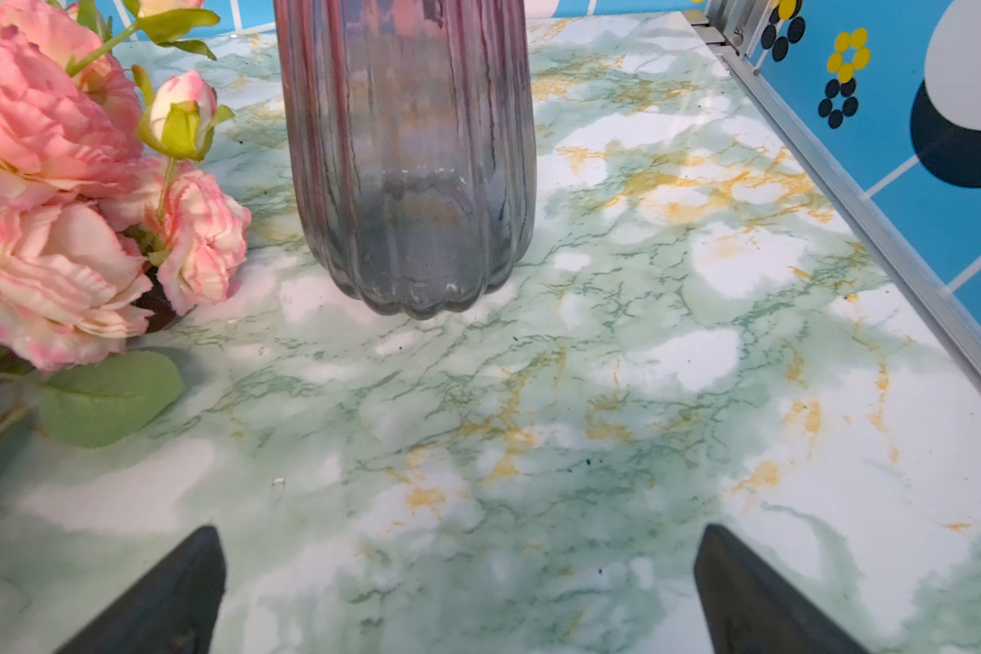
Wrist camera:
How far should I advance the hand so its fingertips are level with the stem at (79, 65)? (in meters) Leave out the unit. 0.113
Would you say the stem at (79, 65) is left or right of the gripper? left
wrist view, how much up or down to line the jaws with the stem at (79, 65)? (in meters) Leave out the unit. Use signs: + is down. -0.075
